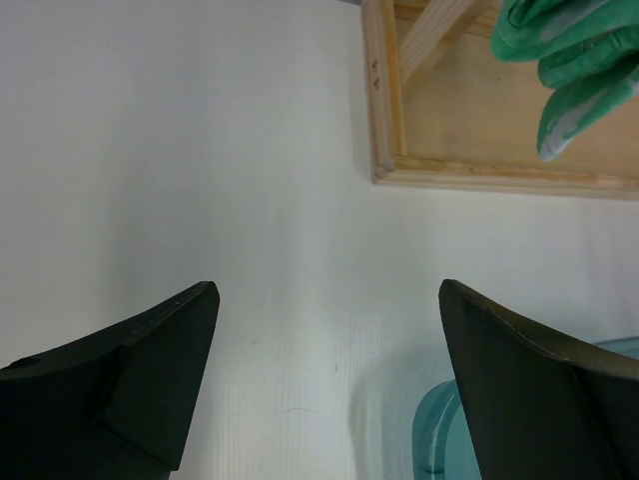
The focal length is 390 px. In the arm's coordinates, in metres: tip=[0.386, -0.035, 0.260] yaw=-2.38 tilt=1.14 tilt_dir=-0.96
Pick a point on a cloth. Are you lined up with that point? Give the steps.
Cloth: pixel (589, 72)
Going straight down, the gripper lands at: (250, 319)
Offset right in the picture ≈ 0.217 m
Offset up in the picture ≈ 0.176 m
Picture right, in the arm's axes = (cos(yaw), sin(yaw)) = (cos(-2.38), sin(-2.38)) = (-0.724, -0.690)
Picture up, in the arm's axes = (-sin(yaw), cos(yaw)) = (0.690, -0.724)
Move = offset right × picture right + offset up × picture up = 0.217 × (-0.724, -0.690) + 0.176 × (0.690, -0.724) = (-0.036, -0.277) m
New position = tip + move = (0.386, -0.035) + (-0.036, -0.277) = (0.350, -0.312) m
Distance to move = √((-0.036)² + (-0.277)²) = 0.279 m
Lined up (within 0.02 m)? 0.279 ≥ 0.02, so no
